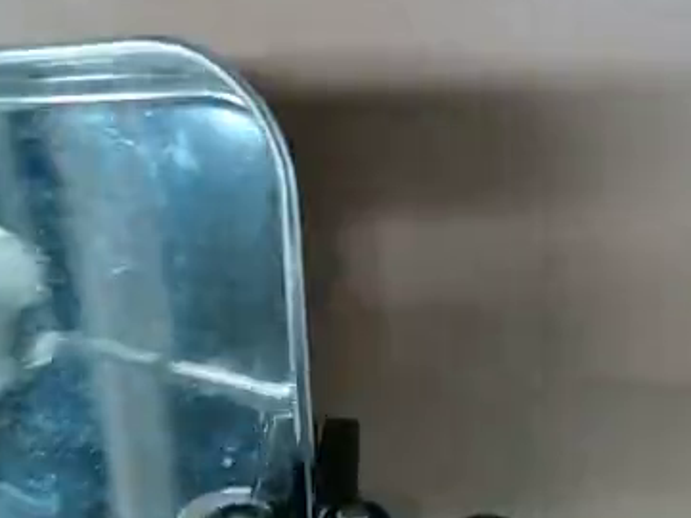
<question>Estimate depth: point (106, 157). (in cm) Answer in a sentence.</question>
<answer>Point (106, 157) has a depth from the camera of 16.8 cm.</answer>
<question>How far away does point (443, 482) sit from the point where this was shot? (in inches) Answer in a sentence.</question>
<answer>The distance between the lens and point (443, 482) is 7.7 in.</answer>
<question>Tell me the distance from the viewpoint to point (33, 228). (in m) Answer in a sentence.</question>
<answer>From where the picture was taken, point (33, 228) is about 0.179 m away.</answer>
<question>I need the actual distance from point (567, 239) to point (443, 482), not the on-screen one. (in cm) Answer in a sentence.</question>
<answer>A string stretched from point (567, 239) to point (443, 482) would measure 7.2 cm.</answer>
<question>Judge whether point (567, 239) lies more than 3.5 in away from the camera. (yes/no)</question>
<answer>yes</answer>
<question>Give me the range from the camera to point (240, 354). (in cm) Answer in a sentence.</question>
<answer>The estimated depth of point (240, 354) from the camera is 17.2 cm.</answer>
